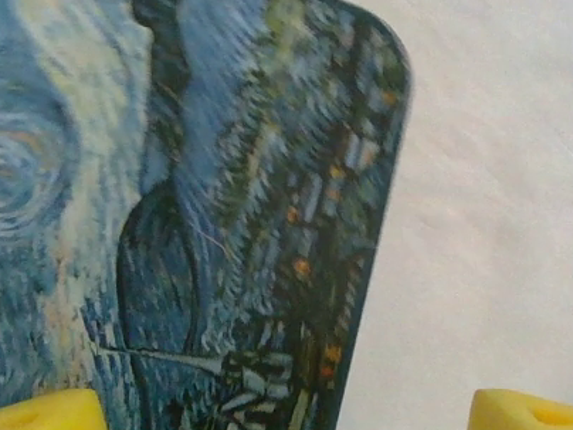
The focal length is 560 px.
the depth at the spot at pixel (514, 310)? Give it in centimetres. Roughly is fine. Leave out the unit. 21
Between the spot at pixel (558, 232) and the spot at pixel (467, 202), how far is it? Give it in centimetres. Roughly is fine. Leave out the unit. 4
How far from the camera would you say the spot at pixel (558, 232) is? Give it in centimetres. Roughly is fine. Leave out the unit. 21
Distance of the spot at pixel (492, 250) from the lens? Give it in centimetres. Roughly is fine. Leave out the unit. 20
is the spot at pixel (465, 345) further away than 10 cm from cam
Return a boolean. true
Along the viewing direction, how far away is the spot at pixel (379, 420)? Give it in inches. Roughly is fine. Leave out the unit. 7
